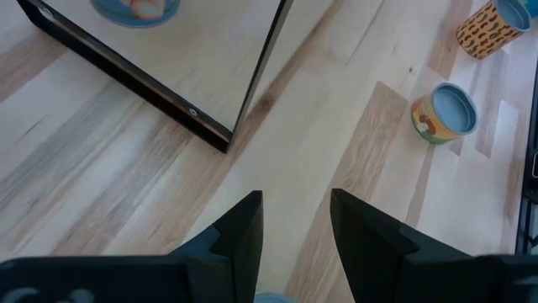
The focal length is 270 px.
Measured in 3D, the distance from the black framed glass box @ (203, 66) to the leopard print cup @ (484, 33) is 40 cm.
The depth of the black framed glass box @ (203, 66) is 22 cm.
